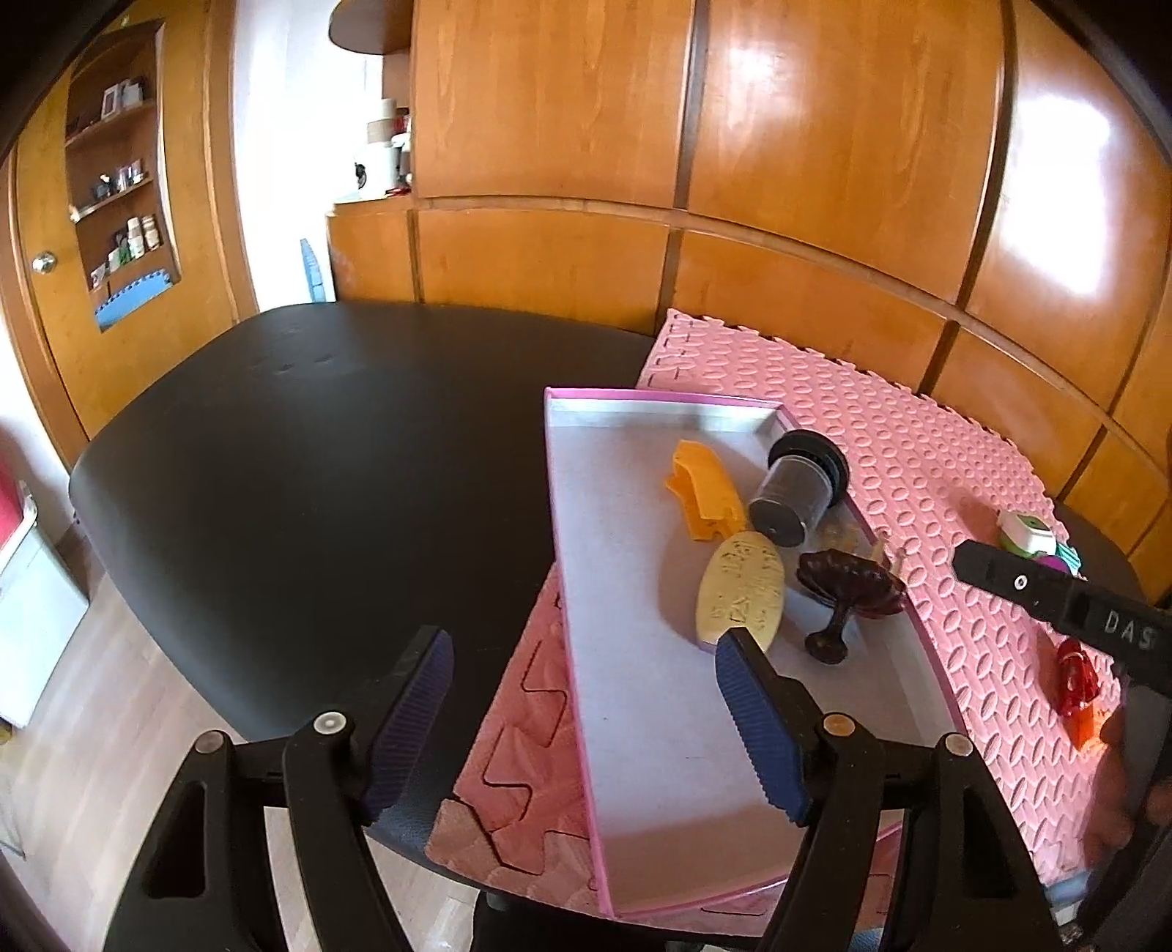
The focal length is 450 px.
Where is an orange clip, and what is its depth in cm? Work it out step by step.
Pixel: (704, 488)
Edges: (678, 502), (729, 477)
Apparent size = sqrt((729 - 678)^2 + (502 - 477)^2) = 57 px
Physical size: about 3.4 cm
Depth = focal length * physical size / apparent size = 450 * 3.4 / 57 = 26.8 cm
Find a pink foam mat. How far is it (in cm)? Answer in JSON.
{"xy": [916, 469], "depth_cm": 34.4}
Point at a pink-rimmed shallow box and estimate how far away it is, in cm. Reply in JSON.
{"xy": [587, 586], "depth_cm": 22.4}
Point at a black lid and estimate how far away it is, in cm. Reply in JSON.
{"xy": [833, 457], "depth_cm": 24.1}
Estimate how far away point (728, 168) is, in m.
0.384
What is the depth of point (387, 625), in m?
0.232
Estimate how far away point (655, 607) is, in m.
0.219
